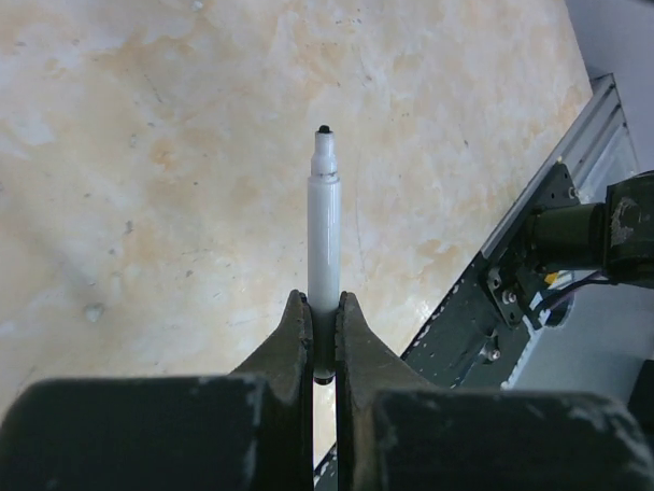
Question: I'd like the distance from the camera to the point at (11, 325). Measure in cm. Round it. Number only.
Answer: 18

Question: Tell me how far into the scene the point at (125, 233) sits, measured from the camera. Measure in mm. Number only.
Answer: 204

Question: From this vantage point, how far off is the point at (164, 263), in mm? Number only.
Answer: 215

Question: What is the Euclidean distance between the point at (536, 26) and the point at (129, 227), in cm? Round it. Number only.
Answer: 47

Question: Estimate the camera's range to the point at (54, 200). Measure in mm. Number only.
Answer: 187

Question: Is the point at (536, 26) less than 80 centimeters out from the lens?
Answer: yep

